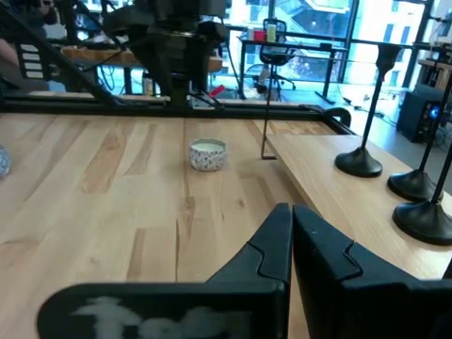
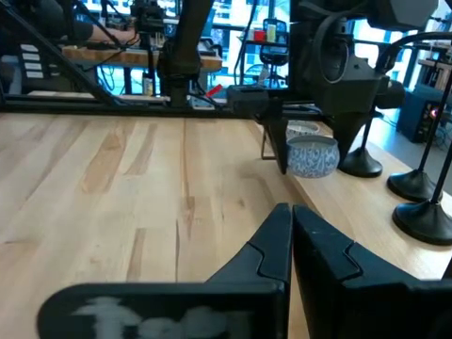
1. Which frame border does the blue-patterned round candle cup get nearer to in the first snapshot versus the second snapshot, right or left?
Left.
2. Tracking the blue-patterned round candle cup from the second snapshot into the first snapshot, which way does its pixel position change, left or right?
Left.
